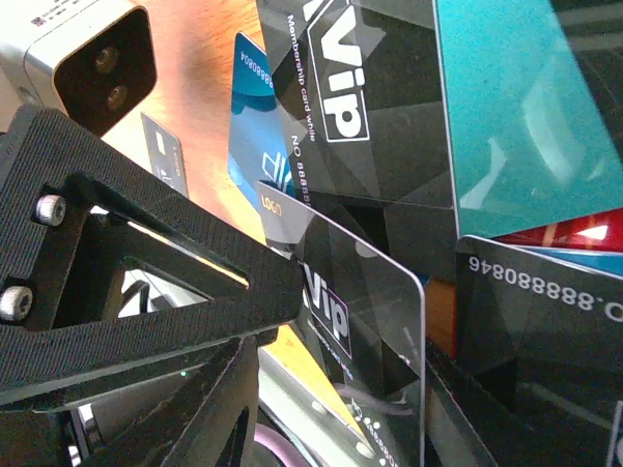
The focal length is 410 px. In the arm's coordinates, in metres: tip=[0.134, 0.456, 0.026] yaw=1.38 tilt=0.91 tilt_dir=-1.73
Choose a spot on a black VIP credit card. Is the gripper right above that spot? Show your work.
Black VIP credit card: at (360, 327)
Going straight down, the gripper lands at: (365, 339)
Error right in the picture ≈ -0.003 m
Error up in the picture ≈ 0.003 m
Picture right, in the arm's axes = (cos(yaw), sin(yaw)) = (cos(1.38), sin(1.38)) = (0.190, 0.982)
Picture up, in the arm's axes = (-sin(yaw), cos(yaw)) = (-0.982, 0.190)
Move = error right × picture right + error up × picture up = -0.003 × (0.190, 0.982) + 0.003 × (-0.982, 0.190) = (-0.004, -0.002) m
Goal = tip + move = (0.134, 0.456) + (-0.004, -0.002) = (0.130, 0.454) m
Distance to move = √((-0.004)² + (-0.002)²) = 0.004 m
Lined up (within 0.02 m)? 0.004 < 0.02, so yes
